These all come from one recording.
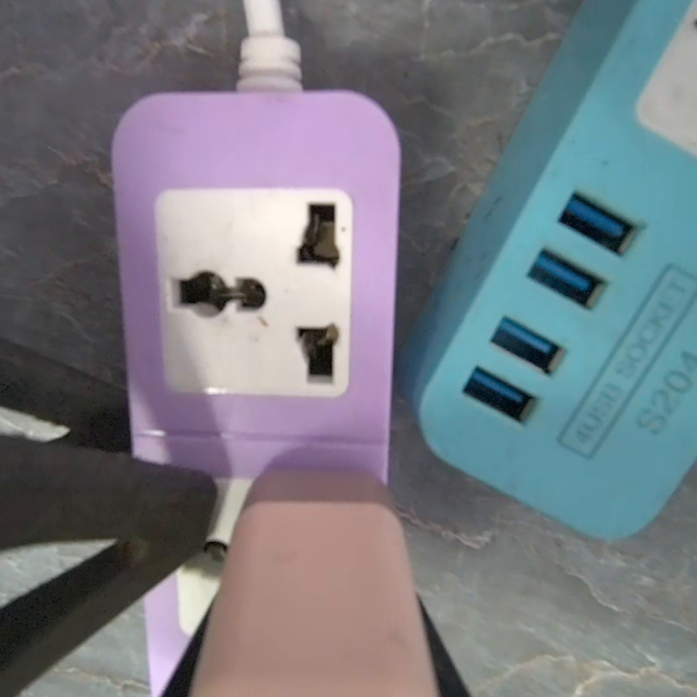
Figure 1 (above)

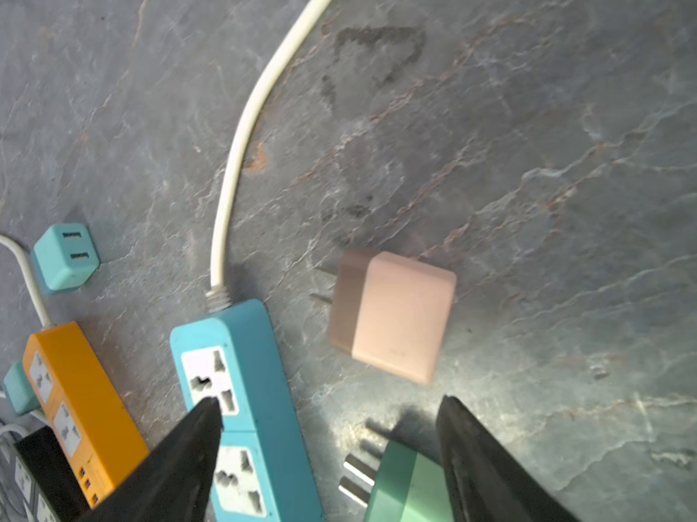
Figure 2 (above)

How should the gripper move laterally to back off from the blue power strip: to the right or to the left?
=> right
